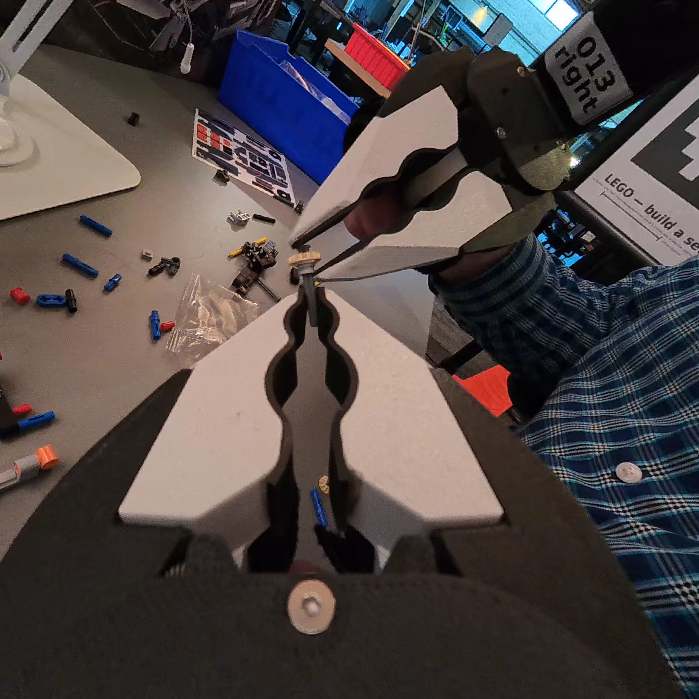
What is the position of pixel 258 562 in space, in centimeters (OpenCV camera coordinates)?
(-5.3, 11.8, 22.0)

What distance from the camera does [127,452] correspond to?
0.232ft

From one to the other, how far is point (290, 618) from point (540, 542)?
0.039 meters

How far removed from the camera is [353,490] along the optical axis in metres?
0.070

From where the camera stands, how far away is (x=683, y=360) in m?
0.261

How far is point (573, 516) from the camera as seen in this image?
68 millimetres

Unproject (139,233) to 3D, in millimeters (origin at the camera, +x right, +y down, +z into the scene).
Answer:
(-181, -100, 316)

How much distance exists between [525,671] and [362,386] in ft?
0.176

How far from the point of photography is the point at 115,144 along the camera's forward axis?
1.205 feet

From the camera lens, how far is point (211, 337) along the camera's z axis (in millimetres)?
294

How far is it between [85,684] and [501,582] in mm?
53

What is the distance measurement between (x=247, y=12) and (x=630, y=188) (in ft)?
2.036

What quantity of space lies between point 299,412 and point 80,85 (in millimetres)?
432

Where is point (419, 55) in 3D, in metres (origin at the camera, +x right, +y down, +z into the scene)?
(0.538, -2.382, 3.131)

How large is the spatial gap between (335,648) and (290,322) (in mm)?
80

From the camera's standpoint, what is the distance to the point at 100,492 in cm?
6.4

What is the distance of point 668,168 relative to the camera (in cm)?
55.4

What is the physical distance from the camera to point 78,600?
51mm
